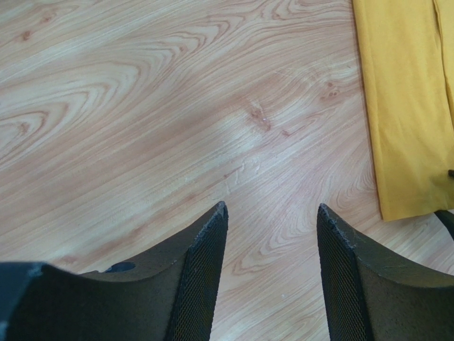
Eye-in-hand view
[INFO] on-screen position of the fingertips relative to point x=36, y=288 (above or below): above
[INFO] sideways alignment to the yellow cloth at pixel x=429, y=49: 195mm right
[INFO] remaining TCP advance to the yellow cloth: 286mm
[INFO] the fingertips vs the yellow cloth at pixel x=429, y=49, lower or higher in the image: lower
